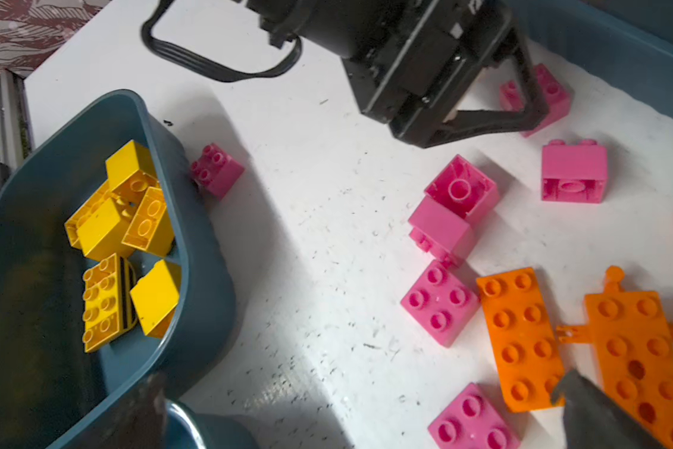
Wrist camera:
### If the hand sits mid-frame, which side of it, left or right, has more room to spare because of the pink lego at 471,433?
left

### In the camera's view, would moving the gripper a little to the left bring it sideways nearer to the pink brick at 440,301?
no

